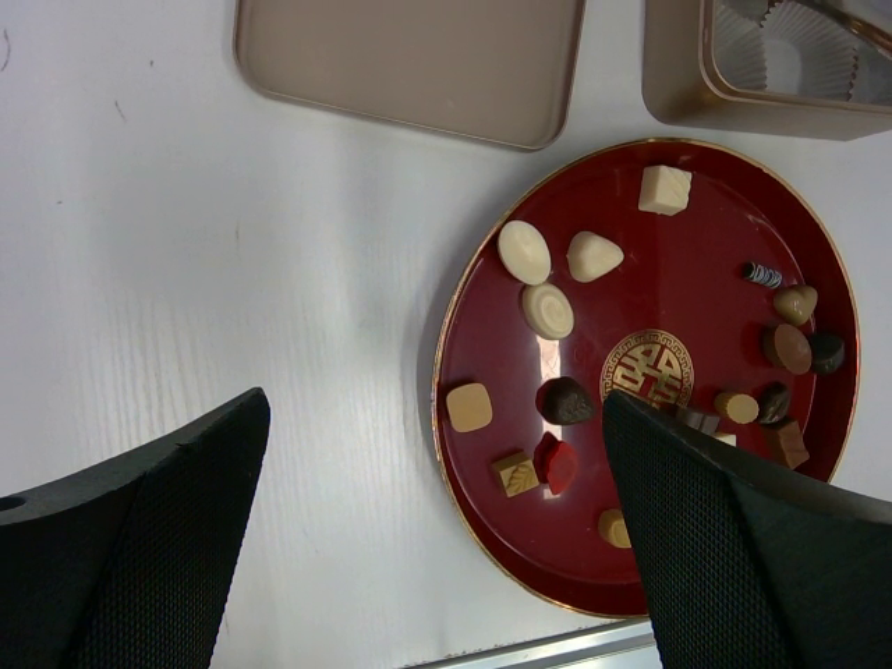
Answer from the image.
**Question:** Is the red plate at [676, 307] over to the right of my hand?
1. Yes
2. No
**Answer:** 1

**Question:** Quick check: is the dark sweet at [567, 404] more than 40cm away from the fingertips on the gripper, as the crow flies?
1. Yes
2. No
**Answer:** 2

